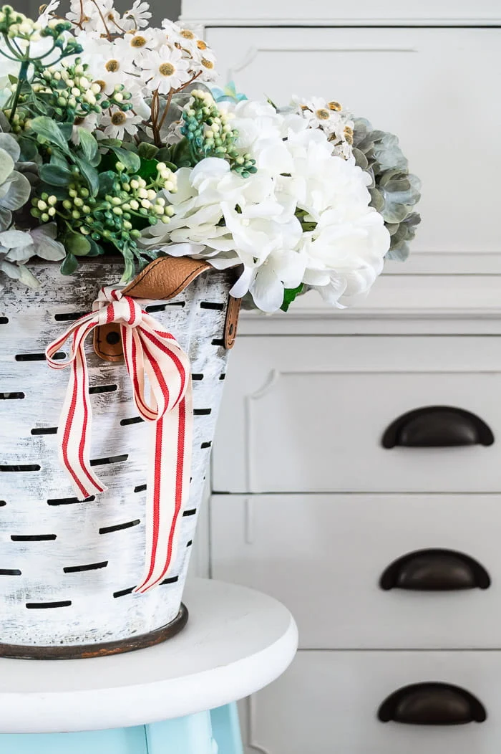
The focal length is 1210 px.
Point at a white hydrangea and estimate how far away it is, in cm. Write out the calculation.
Pixel: (280, 213)
Edges: (179, 173), (384, 254)
Span in the image = √((384 - 179)² + (254 - 173)²) = 220 px
Real span ≈ 16.8 cm
Depth = focal length × real span / span in the image = 1210 × 16.8 / 220 = 92.4 cm
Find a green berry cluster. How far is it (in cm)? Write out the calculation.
Pixel: (111, 207)
Edges: (33, 216), (175, 189)
Span in the image = √((175 - 33)² + (216 - 189)²) = 145 px
Real span ≈ 10.2 cm
Depth = focal length × real span / span in the image = 1210 × 10.2 / 145 = 85.1 cm
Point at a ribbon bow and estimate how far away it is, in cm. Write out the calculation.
Pixel: (156, 409)
Edges: (109, 287), (165, 575)
Span in the image = √((165 - 109)² + (575 - 287)²) = 293 px
Real span ≈ 22.0 cm
Depth = focal length × real span / span in the image = 1210 × 22.0 / 293 = 90.9 cm
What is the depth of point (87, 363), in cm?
93.7
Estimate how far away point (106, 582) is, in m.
0.983
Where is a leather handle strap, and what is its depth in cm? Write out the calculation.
Pixel: (162, 289)
Edges: (94, 332), (212, 269)
Span in the image = √((212 - 94)² + (332 - 269)²) = 134 px
Real span ≈ 9.7 cm
Depth = focal length × real span / span in the image = 1210 × 9.7 / 134 = 87.6 cm
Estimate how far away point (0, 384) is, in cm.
94.1
